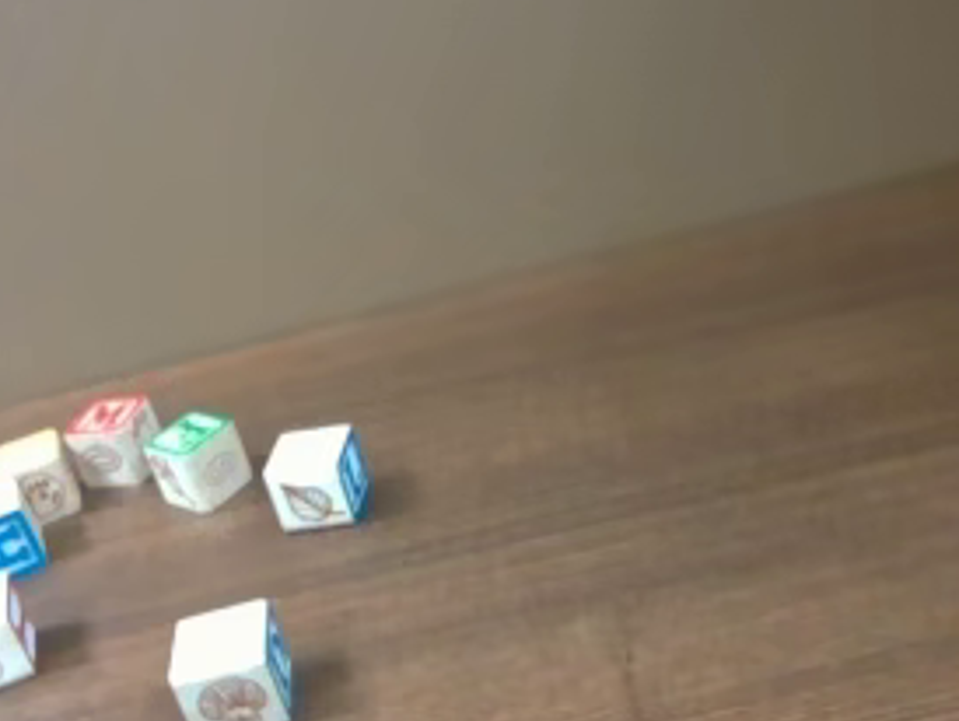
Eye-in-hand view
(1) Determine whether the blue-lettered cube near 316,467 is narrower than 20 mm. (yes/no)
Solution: no
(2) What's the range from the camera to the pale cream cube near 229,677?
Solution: 347 mm
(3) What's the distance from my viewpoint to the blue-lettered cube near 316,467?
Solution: 443 mm
